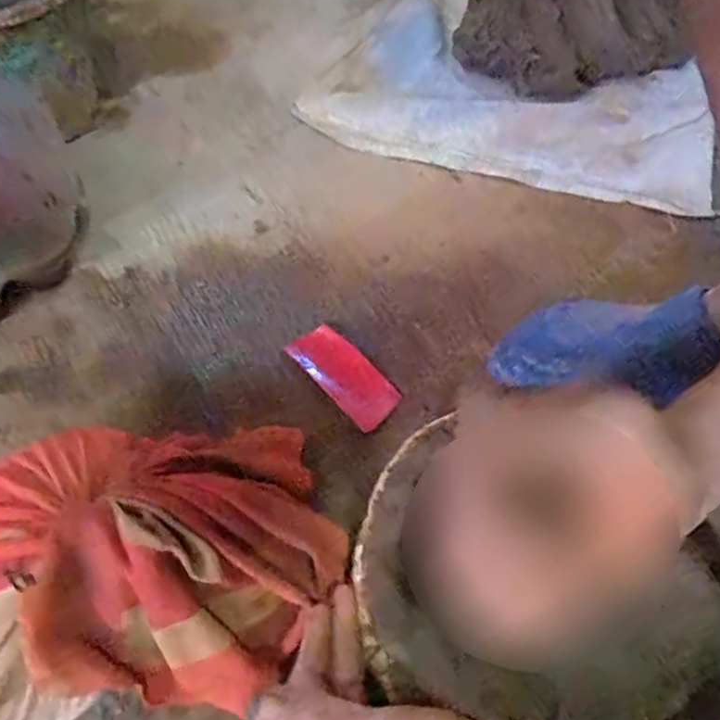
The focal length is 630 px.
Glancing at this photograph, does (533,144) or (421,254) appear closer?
(421,254)

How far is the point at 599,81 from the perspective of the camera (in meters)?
0.754

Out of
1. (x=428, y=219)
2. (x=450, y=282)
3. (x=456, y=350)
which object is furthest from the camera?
(x=428, y=219)

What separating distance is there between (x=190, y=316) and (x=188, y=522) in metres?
0.252

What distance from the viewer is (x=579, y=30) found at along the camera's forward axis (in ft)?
2.486

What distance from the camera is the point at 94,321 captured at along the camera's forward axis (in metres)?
0.538

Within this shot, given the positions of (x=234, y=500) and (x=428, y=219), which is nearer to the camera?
(x=234, y=500)

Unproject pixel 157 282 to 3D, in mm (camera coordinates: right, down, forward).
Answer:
(-184, -71, 568)

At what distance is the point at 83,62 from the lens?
68.8 centimetres

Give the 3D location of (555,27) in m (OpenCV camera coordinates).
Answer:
(0.230, -0.391, 0.753)

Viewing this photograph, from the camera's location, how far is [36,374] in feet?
1.643

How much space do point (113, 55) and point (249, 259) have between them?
1.102ft

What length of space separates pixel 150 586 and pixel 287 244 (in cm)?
37.3

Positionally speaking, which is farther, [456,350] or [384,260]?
[384,260]

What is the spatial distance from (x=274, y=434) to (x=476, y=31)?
60.5 cm

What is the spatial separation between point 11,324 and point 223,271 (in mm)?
189

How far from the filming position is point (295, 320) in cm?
53.6

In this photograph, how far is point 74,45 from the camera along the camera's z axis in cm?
65.5

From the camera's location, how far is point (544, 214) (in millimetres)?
620

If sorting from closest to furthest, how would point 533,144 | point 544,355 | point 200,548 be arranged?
point 200,548
point 544,355
point 533,144

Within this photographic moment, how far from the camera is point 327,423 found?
1.487 feet

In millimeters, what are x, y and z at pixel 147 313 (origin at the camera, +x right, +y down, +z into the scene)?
(-187, -41, 548)

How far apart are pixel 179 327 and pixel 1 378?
14.4 centimetres
